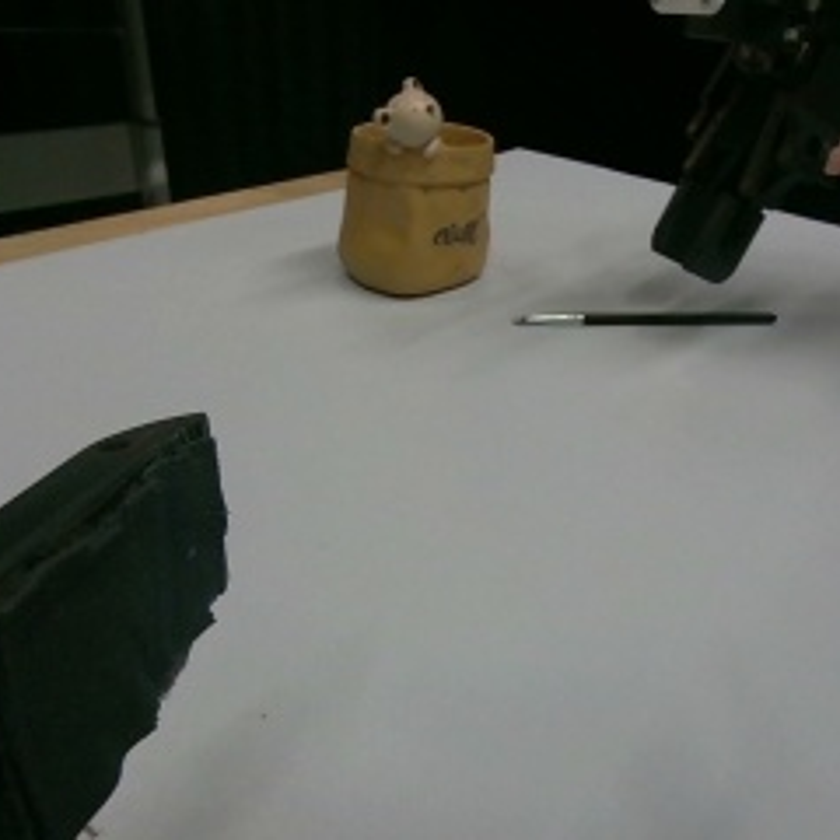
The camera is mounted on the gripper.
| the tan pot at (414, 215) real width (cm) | 7.6 |
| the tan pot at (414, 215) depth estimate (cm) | 38.5 |
